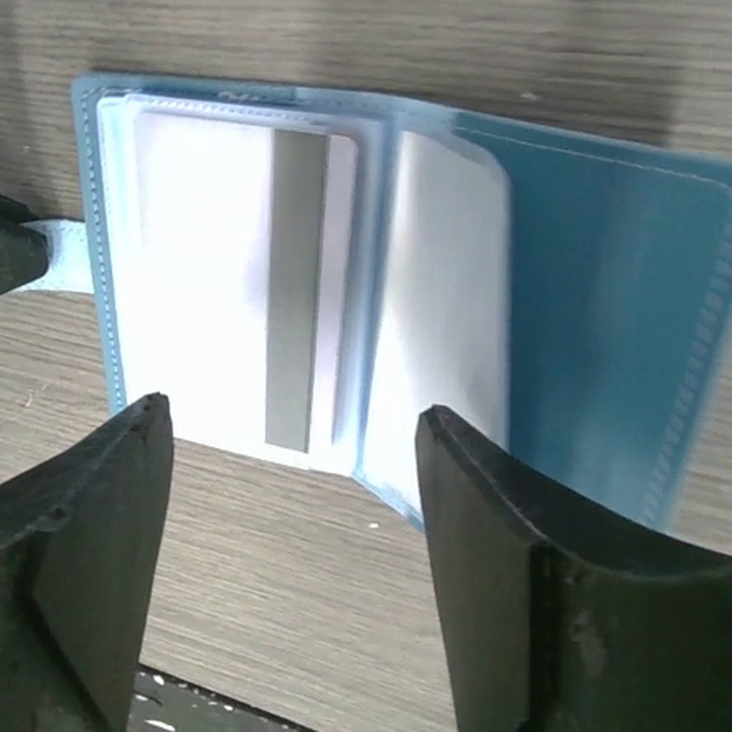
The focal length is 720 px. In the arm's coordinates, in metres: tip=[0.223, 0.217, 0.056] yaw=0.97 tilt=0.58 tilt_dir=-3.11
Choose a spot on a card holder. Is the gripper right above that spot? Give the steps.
Card holder: at (378, 254)
Where the gripper would land: (343, 356)
Gap right in the image ≈ 0.008 m
Gap up in the image ≈ 0.027 m
Image right, in the arm's axes = (cos(yaw), sin(yaw)) = (cos(0.97), sin(0.97)) = (0.565, 0.825)
Image up, in the arm's axes = (-sin(yaw), cos(yaw)) = (-0.825, 0.565)
Move = gap right × image right + gap up × image up = 0.008 × (0.565, 0.825) + 0.027 × (-0.825, 0.565) = (-0.018, 0.022) m
Goal = tip + move = (0.223, 0.217) + (-0.018, 0.022) = (0.205, 0.239) m
Length of the move = √((-0.018)² + 0.022²) = 0.028 m
Lined up (within 0.02 m)? 0.028 ≥ 0.02, so no
